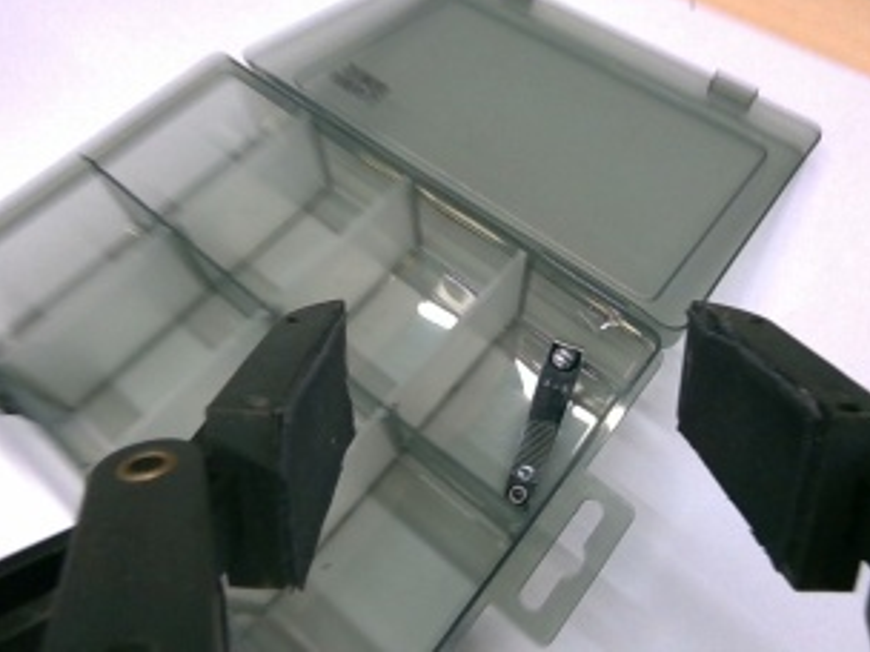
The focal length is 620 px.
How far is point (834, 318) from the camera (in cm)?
22.4
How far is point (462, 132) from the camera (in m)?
0.260
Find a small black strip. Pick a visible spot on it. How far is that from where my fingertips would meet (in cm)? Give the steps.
Where the fingertips would meet: at (511, 344), depth ~ 11.2 cm
Small black strip: at (542, 424), depth ~ 20.1 cm
Ahead = object depth - fingertip depth = 20.1 - 11.2 = 8.9 cm
Right of the fingertips ~ 1.7 cm
Down from the fingertips ~ 3.1 cm
Distance = sqrt(ahead**2 + right**2 + down**2) = sqrt(8.9**2 + 1.7**2 + 3.1**2) = 9.6 cm
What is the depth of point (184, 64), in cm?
29.8
